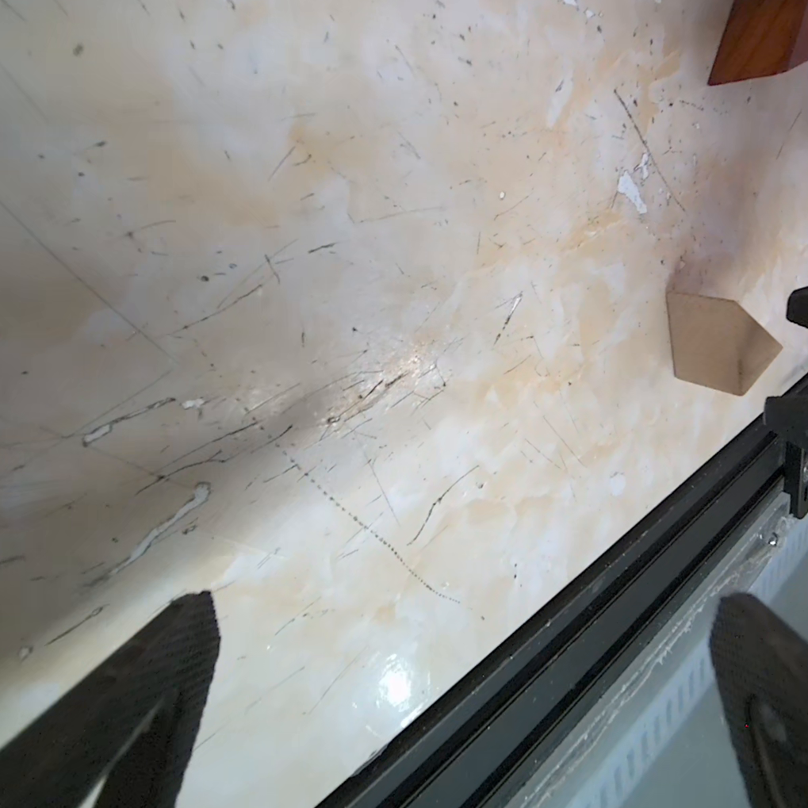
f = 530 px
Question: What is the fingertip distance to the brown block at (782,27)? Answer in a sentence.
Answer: The gap from the gripper tips to the brown block at (782,27) is around 8.9 in.

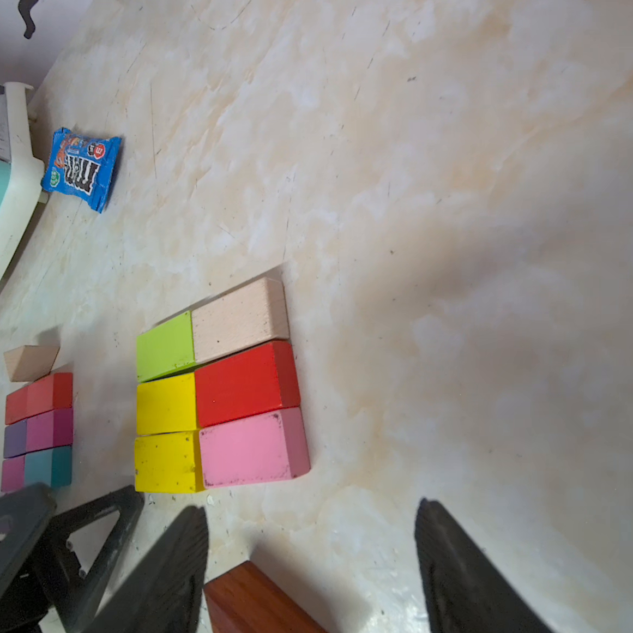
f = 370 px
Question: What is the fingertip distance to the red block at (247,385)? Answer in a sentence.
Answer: The gap from the gripper tips to the red block at (247,385) is around 3.9 in.

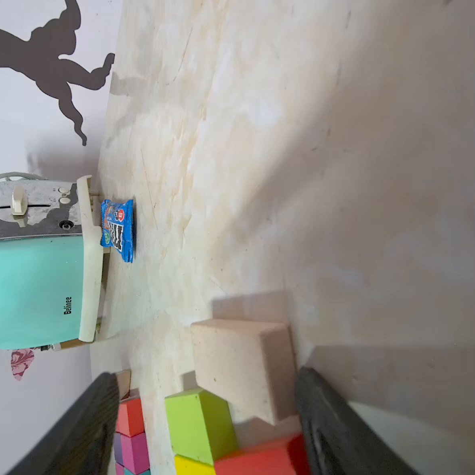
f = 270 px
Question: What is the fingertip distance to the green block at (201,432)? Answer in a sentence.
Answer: The gap from the gripper tips to the green block at (201,432) is around 2.5 in.

